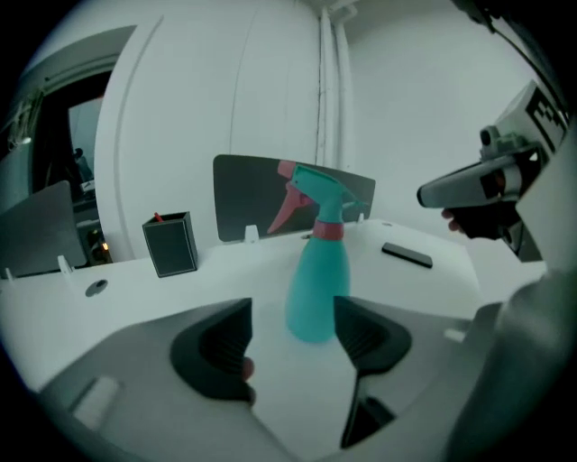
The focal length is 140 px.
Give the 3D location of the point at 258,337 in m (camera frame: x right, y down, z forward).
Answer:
(-0.041, 0.134, 0.142)

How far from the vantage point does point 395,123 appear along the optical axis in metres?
0.58

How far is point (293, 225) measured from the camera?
0.47m

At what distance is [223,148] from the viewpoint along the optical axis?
47.1 cm

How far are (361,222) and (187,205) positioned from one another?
820mm

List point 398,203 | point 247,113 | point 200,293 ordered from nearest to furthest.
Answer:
point 200,293 → point 247,113 → point 398,203

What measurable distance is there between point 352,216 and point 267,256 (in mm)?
507

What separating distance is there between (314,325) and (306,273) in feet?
0.19

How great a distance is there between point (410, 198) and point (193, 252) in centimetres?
100.7

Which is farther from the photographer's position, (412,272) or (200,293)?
(412,272)

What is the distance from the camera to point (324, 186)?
11.5 cm

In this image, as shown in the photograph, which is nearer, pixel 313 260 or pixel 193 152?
pixel 313 260

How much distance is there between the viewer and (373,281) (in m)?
0.25

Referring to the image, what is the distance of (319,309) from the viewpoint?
0.401 feet

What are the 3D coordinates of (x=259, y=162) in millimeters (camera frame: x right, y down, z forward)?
(-86, -179, 334)

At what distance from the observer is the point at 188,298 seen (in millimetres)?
180

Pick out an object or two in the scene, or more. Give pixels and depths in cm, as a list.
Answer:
- teal spray bottle (315, 294): 12.3 cm

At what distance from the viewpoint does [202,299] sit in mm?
185
